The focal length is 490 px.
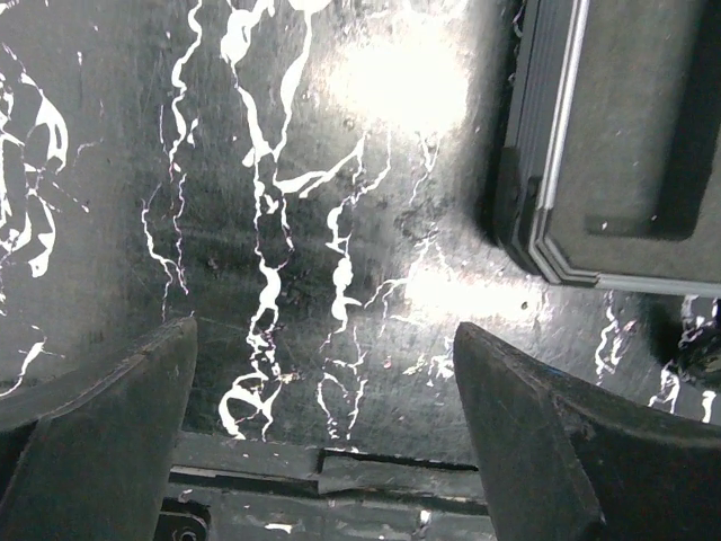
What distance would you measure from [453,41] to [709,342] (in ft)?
0.566

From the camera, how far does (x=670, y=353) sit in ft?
0.812

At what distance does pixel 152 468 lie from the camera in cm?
11.2

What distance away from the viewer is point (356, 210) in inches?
8.62

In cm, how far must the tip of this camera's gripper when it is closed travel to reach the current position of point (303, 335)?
8.3

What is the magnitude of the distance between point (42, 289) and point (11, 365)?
4.3cm

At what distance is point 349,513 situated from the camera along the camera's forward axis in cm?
25.7

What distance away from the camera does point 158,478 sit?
4.57 inches

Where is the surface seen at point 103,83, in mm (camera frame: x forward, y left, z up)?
(198, 109, 79)

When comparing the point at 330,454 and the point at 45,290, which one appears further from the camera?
the point at 330,454

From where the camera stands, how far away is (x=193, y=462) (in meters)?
0.245

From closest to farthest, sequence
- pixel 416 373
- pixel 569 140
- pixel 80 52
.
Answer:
1. pixel 569 140
2. pixel 80 52
3. pixel 416 373

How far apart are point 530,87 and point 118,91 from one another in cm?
16.6

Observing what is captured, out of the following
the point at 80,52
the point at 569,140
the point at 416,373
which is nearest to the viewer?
the point at 569,140

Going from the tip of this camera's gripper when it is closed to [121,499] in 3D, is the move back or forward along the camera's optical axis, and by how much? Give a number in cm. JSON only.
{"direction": "back", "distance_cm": 5.4}

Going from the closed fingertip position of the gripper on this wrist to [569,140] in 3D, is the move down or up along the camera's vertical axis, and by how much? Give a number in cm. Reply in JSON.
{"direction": "up", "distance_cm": 6.2}

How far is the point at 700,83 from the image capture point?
180 mm

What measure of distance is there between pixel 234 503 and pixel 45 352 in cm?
12.2

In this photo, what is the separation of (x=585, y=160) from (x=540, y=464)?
0.114 meters

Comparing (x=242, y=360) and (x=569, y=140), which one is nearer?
(x=569, y=140)

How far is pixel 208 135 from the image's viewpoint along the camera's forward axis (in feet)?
0.677

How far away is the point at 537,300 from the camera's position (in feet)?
0.772

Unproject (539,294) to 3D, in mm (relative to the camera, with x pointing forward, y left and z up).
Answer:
(235, -84, -11)

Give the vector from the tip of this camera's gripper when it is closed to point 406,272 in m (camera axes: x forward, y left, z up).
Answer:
(0.078, -0.032, 0.018)

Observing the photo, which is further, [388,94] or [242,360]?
[242,360]

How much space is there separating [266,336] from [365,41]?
0.137 meters

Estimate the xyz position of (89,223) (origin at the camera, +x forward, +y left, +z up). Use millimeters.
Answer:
(210, 121, 21)
